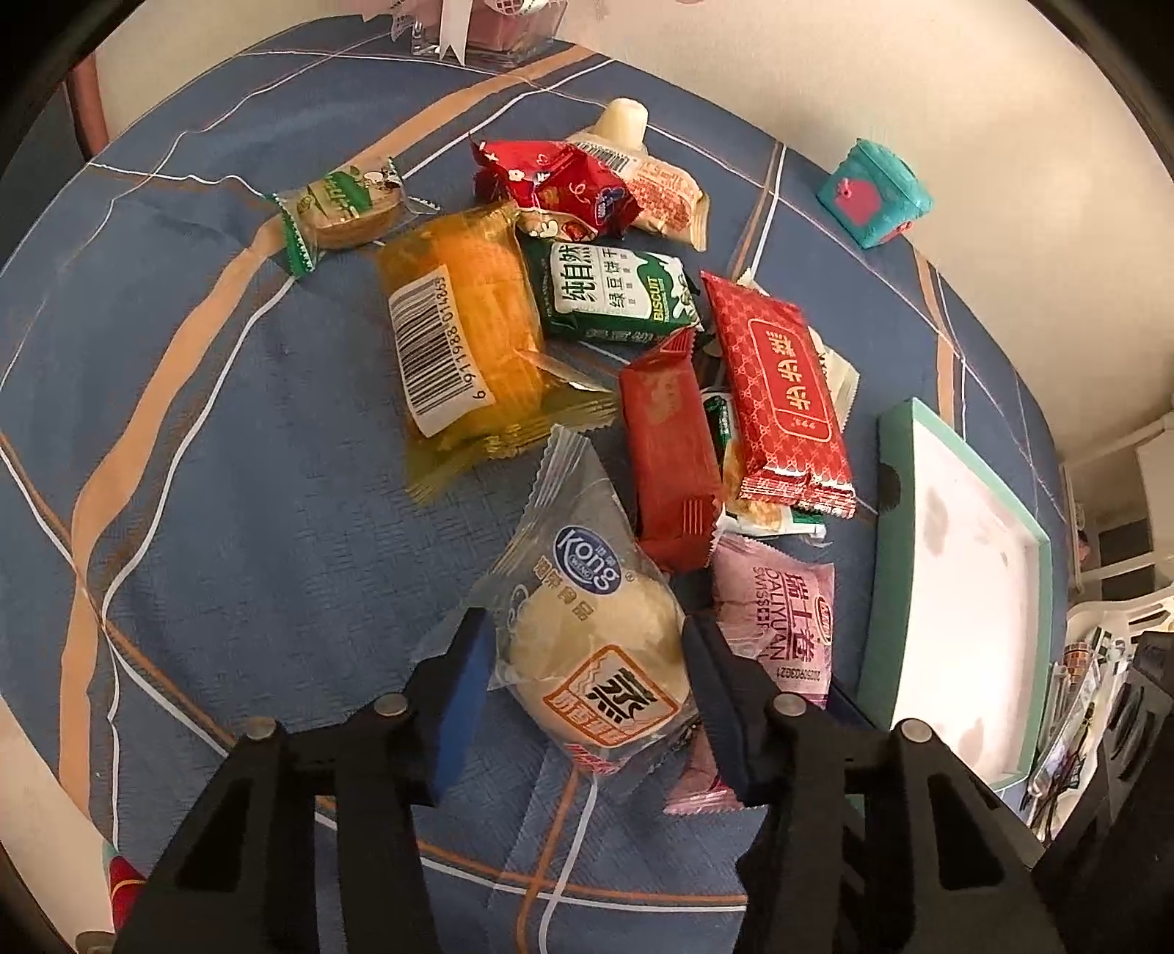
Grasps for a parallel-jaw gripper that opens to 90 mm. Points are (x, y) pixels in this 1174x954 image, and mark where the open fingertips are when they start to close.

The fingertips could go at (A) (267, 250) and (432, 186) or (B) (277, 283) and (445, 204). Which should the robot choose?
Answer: A

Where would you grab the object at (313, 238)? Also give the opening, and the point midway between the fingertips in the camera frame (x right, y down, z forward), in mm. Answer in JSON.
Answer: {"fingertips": [[263, 249], [420, 183]], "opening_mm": 86, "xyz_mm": [-118, -143, 162]}

